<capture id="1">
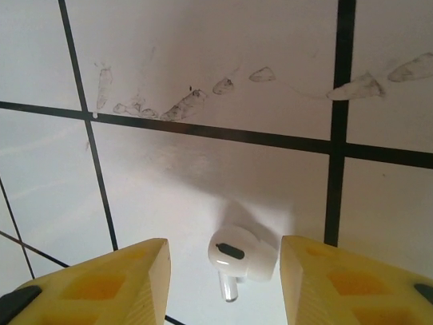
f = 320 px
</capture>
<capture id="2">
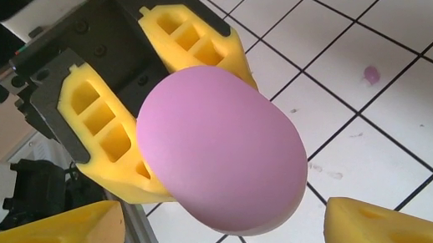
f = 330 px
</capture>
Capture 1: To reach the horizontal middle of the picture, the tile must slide right.
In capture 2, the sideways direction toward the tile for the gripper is right.
